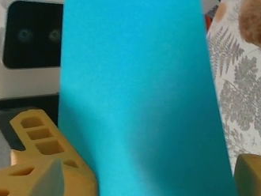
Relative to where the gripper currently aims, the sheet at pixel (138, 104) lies 0.1 inches left and 0.3 inches up.
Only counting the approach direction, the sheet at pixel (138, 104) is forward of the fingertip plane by 0.9 inches.
